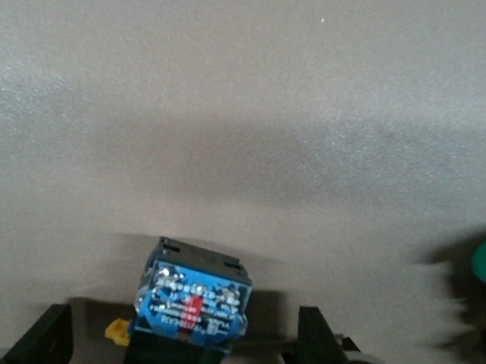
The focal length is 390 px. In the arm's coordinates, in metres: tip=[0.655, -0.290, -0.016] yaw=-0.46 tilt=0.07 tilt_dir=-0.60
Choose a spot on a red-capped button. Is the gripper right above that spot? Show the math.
Red-capped button: at (188, 308)
Spot straight below the gripper: (185, 330)
Offset right in the picture: about 0.002 m
Offset up in the picture: about 0.028 m
Picture right, in the arm's axes = (cos(yaw), sin(yaw)) = (cos(-0.46), sin(-0.46)) = (0.896, -0.444)
Picture up, in the arm's axes = (-sin(yaw), cos(yaw)) = (0.444, 0.896)
Move = offset right * picture right + offset up * picture up = 0.002 * (0.896, -0.444) + 0.028 * (0.444, 0.896) = (0.014, 0.024) m
Goal = tip + move = (0.655, -0.290) + (0.014, 0.024) = (0.669, -0.266) m
Distance to move = sqrt(0.014^2 + 0.024^2) = 0.028 m
Lined up (within 0.02 m)? 0.028 >= 0.02, so no
